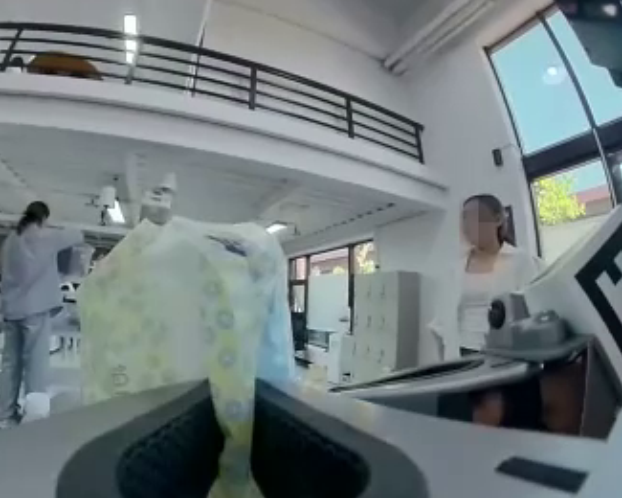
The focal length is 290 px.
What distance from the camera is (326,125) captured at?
3.212 m

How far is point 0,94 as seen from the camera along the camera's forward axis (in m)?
1.287

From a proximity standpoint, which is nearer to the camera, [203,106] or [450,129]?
[203,106]

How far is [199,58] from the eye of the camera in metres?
2.591

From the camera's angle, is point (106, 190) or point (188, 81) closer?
point (106, 190)

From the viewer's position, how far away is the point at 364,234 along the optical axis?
200.08 inches

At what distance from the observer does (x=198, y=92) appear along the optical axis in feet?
8.126

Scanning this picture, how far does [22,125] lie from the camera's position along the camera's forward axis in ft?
4.664

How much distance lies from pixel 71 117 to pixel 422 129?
4339mm

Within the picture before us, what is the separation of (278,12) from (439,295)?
4254mm

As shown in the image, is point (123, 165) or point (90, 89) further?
point (123, 165)

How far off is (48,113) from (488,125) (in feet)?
15.075

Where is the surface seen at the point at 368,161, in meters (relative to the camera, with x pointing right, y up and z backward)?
(0.628, 0.914, -3.066)

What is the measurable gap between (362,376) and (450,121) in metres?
3.705

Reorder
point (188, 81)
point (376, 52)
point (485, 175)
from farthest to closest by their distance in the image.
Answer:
point (376, 52)
point (485, 175)
point (188, 81)

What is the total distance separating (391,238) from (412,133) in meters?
1.584

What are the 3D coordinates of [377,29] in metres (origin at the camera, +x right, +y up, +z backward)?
(1.249, 3.447, -4.061)

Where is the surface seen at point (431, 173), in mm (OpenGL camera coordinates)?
(1535, 925, -3609)

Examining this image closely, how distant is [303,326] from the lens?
6.255m

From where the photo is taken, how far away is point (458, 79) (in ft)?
11.839

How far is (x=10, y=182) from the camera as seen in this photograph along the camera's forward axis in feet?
8.262

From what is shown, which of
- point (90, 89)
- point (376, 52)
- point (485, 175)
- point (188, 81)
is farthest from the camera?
point (376, 52)

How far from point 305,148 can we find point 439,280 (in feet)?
8.018
